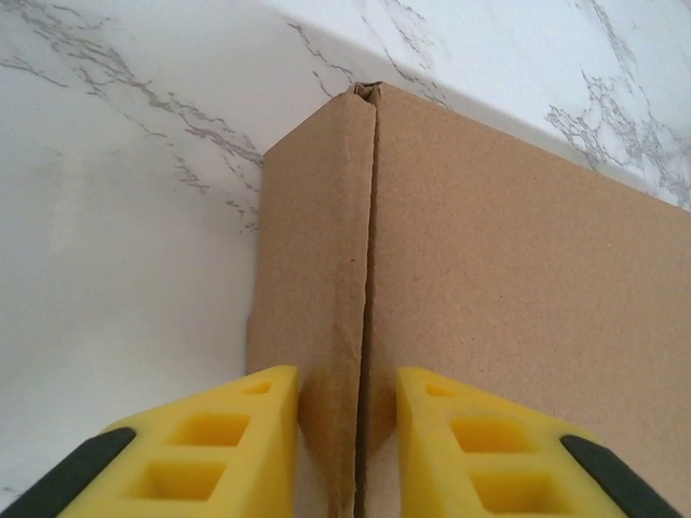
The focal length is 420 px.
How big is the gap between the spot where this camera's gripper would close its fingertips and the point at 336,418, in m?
0.012

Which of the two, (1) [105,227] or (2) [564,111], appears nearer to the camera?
(1) [105,227]

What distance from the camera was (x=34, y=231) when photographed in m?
0.100

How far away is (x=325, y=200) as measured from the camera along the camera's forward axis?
0.096m

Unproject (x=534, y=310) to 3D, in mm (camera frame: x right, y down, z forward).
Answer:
(54, 15, 119)

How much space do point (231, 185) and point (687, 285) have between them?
0.186 m

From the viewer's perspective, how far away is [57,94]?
0.105 metres

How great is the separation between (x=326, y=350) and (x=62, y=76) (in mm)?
96

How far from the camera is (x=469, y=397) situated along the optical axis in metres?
0.076

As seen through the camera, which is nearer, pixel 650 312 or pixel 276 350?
pixel 276 350

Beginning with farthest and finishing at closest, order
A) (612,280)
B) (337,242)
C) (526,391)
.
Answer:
(612,280)
(526,391)
(337,242)

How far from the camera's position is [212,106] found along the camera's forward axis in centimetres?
12.7

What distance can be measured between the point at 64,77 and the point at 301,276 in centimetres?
7.9

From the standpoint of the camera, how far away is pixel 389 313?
0.306 ft

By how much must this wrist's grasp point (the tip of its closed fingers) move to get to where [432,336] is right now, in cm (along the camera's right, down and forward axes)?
(2.0, -1.1, 0.4)

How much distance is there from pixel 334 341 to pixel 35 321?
72 millimetres

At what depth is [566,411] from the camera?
125 mm

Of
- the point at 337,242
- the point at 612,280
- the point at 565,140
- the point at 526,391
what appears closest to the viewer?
the point at 337,242

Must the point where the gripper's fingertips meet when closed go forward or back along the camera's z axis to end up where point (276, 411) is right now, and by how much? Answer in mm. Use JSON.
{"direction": "back", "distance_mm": 24}

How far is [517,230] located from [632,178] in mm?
225

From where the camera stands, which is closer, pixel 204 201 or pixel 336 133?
pixel 336 133

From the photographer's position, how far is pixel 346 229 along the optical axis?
9.0 cm

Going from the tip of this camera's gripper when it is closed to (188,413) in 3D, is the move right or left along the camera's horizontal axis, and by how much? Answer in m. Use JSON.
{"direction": "left", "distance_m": 0.027}

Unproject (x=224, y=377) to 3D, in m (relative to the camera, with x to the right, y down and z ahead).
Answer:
(-0.035, 0.035, 0.123)

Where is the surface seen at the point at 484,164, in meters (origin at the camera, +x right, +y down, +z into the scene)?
(0.037, -0.025, 0.113)

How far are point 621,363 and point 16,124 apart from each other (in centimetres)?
18.9

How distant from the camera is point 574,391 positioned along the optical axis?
12.7 centimetres
